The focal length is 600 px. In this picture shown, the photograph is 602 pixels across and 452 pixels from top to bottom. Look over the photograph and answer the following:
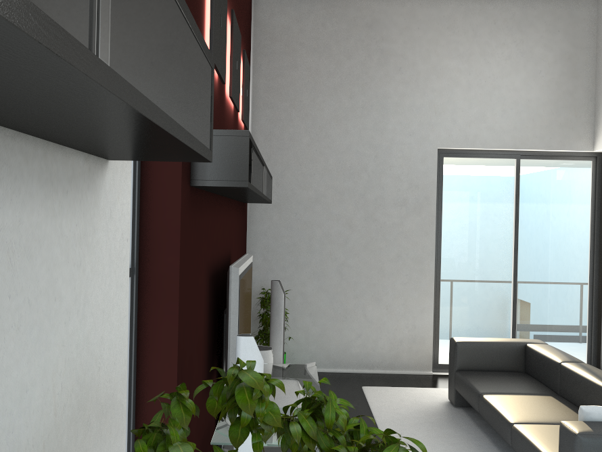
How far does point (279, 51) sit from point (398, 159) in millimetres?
1923

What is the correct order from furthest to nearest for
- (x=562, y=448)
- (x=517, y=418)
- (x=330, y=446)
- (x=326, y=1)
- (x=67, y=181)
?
(x=326, y=1) → (x=517, y=418) → (x=562, y=448) → (x=67, y=181) → (x=330, y=446)

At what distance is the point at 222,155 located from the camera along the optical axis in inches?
124

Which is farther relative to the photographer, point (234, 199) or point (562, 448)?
point (234, 199)

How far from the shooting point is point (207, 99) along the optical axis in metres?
1.65

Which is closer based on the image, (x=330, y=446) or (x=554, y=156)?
(x=330, y=446)

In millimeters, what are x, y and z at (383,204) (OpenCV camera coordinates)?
(987, -262, 7170)

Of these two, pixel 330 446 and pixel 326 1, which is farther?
pixel 326 1

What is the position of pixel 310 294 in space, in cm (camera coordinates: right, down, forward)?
(12, 81, 717)

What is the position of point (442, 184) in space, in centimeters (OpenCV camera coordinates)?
(171, -50, 728)

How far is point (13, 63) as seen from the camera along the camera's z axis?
24.8 inches

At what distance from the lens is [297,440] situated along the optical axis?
1.27m

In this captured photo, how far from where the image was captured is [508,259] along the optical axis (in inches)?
287

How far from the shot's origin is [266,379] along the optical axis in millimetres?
1314

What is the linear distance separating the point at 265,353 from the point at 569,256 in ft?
13.1

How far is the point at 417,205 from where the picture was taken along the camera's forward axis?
7.17m

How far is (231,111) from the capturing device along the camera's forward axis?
5124 mm

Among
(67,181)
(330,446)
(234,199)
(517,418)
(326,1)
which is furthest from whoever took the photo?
(326,1)

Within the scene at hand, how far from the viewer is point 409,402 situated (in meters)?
6.04

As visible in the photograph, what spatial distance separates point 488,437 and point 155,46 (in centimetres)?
495

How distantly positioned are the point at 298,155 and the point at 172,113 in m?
6.01

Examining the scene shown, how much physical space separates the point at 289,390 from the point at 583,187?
476 centimetres

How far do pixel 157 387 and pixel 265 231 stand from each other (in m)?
4.31
